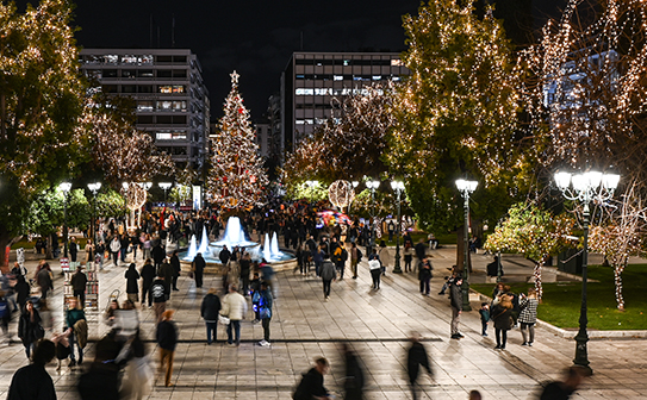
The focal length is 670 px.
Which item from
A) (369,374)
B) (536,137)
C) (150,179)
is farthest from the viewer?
(150,179)

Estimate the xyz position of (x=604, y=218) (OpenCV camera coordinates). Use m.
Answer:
(8.28, 0.54, 20.42)

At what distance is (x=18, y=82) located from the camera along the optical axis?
2980cm

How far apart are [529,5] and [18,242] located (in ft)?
122

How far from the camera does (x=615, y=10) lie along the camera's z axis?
747 inches

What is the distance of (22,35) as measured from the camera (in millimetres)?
30142

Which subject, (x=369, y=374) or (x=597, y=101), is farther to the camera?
(x=597, y=101)

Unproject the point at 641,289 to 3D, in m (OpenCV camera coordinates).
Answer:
(11.96, 3.39, 26.21)

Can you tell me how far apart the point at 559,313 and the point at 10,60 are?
24940 millimetres

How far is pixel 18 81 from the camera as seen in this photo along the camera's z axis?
1171 inches

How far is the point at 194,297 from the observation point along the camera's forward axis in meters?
24.1

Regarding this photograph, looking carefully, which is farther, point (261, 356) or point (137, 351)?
point (261, 356)

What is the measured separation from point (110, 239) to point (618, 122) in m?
25.8

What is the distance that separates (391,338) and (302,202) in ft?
185

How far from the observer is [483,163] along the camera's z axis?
28775 millimetres

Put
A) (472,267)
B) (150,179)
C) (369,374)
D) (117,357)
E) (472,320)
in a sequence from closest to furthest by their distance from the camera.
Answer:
(117,357), (369,374), (472,320), (472,267), (150,179)

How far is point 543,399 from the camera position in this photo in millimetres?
7440

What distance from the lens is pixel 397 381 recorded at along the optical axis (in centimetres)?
1354

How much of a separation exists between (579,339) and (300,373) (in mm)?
6089

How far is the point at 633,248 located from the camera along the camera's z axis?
18.7 metres

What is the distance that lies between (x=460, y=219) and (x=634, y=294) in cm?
718

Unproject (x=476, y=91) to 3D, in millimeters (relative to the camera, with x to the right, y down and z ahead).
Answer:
(6371, -4586, 28519)

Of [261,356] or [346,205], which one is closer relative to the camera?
[261,356]
